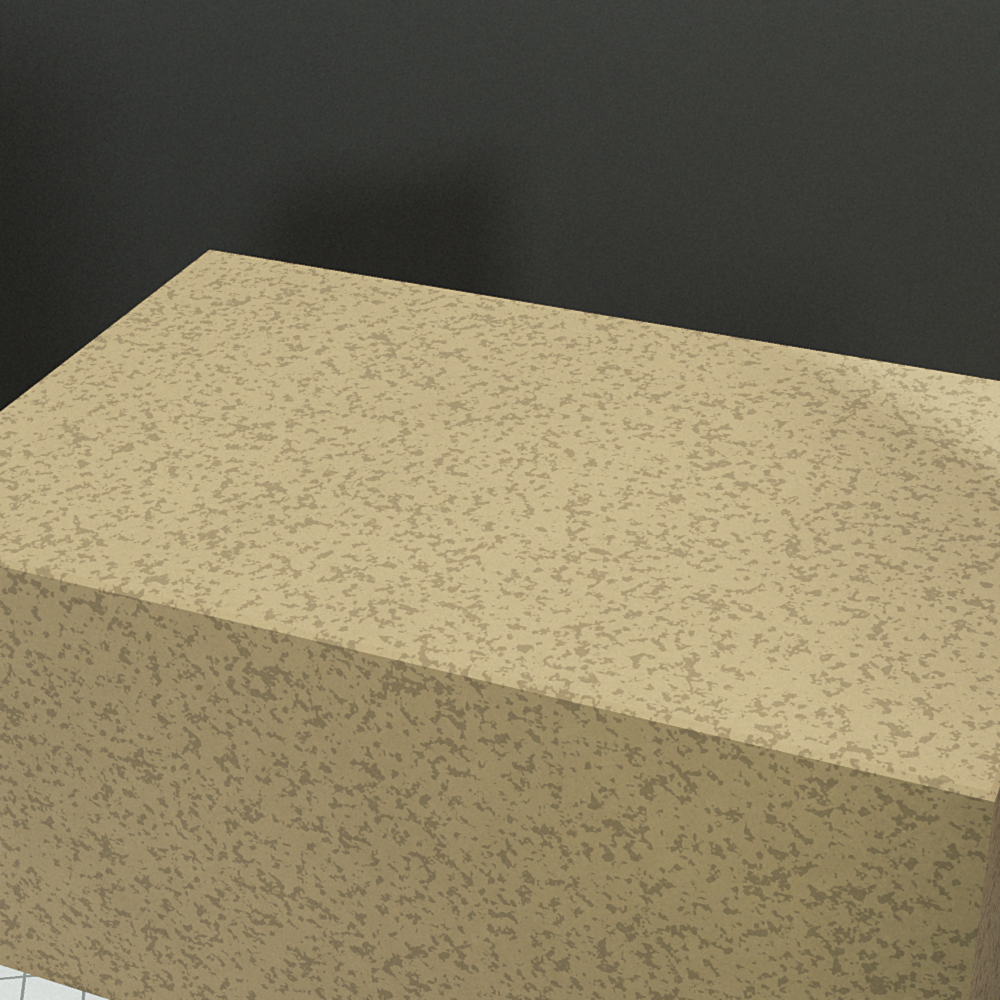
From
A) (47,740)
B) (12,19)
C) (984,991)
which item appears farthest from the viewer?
(12,19)

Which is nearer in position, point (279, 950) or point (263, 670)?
point (263, 670)

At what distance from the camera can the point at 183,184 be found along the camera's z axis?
73.5 centimetres

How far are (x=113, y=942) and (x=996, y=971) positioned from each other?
144 mm

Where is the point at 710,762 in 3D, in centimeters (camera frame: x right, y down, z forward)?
(2.8, 3.5, 27.3)

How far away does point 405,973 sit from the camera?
0.318 m

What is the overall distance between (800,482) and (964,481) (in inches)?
1.01

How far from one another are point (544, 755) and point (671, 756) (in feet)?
0.063

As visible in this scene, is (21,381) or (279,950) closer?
(279,950)

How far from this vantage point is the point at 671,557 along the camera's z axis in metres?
0.306

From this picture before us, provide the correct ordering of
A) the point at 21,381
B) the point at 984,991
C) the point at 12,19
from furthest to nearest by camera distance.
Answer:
the point at 21,381 → the point at 12,19 → the point at 984,991

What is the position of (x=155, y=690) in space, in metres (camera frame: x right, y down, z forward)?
(-0.052, 0.029, 0.309)

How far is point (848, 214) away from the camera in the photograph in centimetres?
77.0

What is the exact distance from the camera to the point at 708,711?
273 mm

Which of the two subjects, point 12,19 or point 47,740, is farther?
point 12,19

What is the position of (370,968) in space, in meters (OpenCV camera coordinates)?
(-0.020, 0.073, 0.321)

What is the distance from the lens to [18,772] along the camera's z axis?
0.332 metres

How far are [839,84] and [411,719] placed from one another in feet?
1.658

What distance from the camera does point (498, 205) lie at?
75.2cm

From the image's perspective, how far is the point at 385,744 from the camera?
0.969 feet

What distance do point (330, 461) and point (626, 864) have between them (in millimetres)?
85

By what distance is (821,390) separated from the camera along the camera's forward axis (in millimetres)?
349
